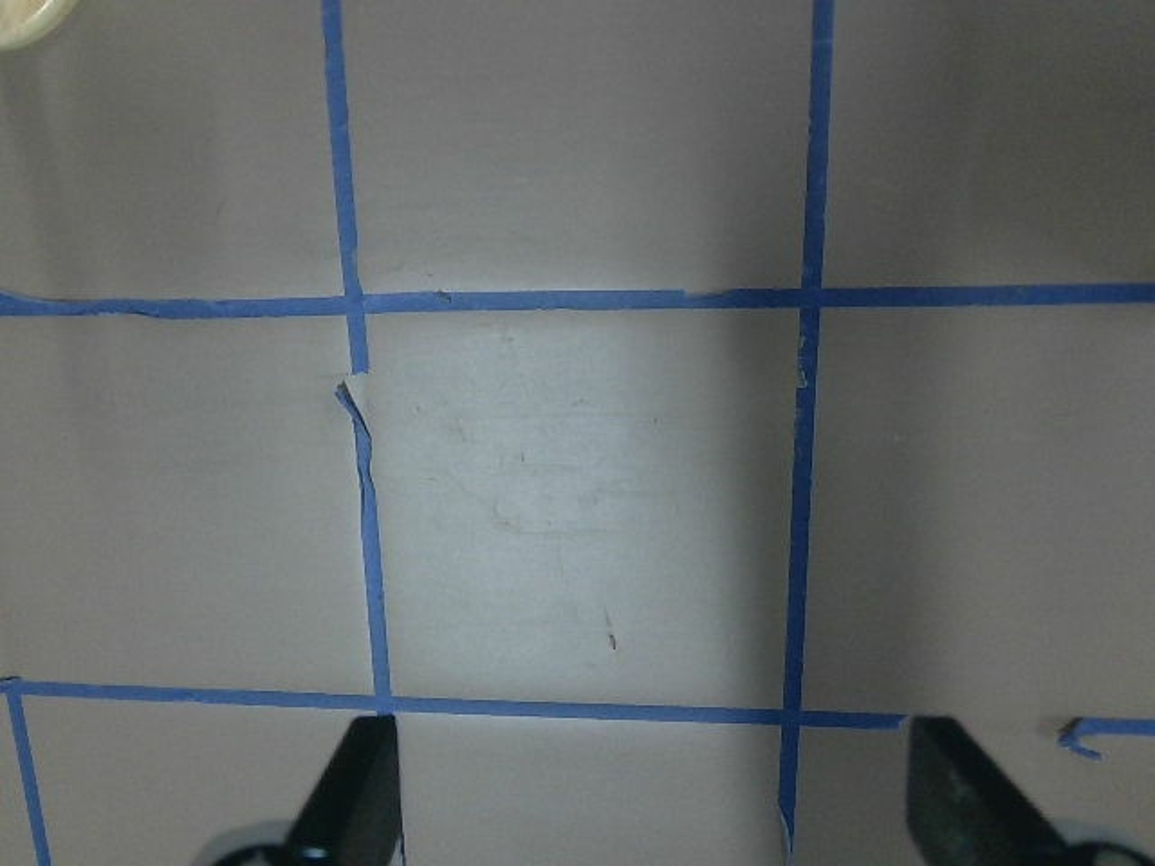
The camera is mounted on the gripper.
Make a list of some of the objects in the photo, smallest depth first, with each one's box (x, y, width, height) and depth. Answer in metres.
1. blue tape: [818, 283, 337, 26]; 0.412 m
2. blue tape: [780, 0, 54, 839]; 0.422 m
3. blue tape: [365, 289, 434, 25]; 0.429 m
4. blue tape: [321, 0, 49, 373]; 0.452 m
5. blue tape: [1058, 718, 97, 43]; 0.464 m
6. blue tape: [0, 292, 346, 27]; 0.465 m
7. blue tape: [799, 711, 109, 20]; 0.478 m
8. blue tape: [336, 382, 56, 320]; 0.481 m
9. blue tape: [11, 680, 364, 31]; 0.521 m
10. blue tape: [5, 686, 46, 180]; 0.524 m

